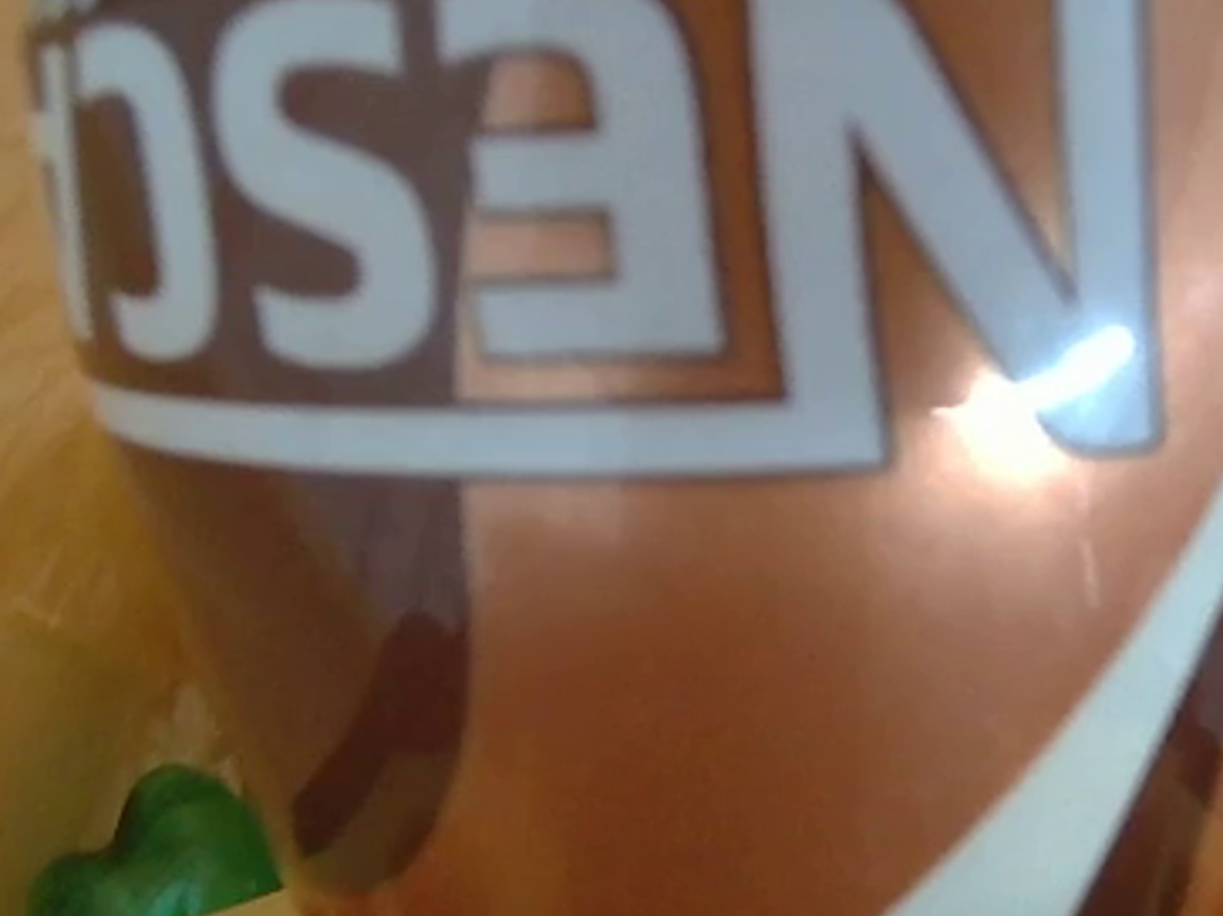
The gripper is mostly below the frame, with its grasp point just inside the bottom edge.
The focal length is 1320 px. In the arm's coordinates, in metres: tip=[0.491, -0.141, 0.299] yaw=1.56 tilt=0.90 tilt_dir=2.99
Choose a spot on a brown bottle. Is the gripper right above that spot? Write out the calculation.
Brown bottle: pixel (817, 442)
Where the gripper would land: (779, 877)
Offset right in the image ≈ -0.008 m, after correcting for the viewing angle (in raw pixels, the point is right of the landing spot)
Offset up in the image ≈ 0.011 m
Image right, in the arm's axes = (cos(yaw), sin(yaw)) = (cos(1.56), sin(1.56)) = (0.011, 1.000)
Image up, in the arm's axes = (-sin(yaw), cos(yaw)) = (-1.000, 0.011)
Move = offset right × image right + offset up × image up = -0.008 × (0.011, 1.000) + 0.011 × (-1.000, 0.011) = (-0.011, -0.008) m
New position = tip + move = (0.491, -0.141) + (-0.011, -0.008) = (0.480, -0.149) m
Distance to move = √((-0.011)² + (-0.008)²) = 0.014 m
Lined up (within 0.02 m)? 0.014 < 0.02, so yes
